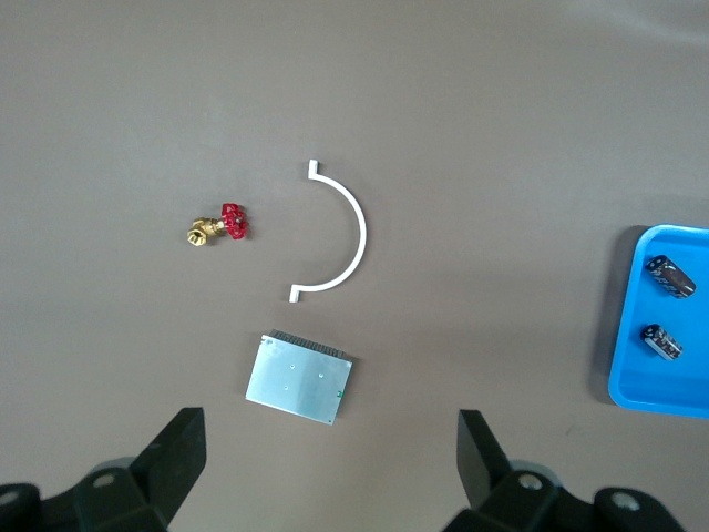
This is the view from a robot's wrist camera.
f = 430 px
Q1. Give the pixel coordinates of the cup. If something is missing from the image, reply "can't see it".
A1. can't see it

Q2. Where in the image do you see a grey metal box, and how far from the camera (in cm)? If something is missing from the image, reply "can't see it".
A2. [299, 380], 59.8cm

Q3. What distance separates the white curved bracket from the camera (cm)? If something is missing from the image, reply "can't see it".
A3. 58.7cm.

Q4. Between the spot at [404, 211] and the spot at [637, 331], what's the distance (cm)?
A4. 37.8cm.

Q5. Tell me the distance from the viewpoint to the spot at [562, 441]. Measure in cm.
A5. 64.0cm.

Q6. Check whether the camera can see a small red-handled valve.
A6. Yes.

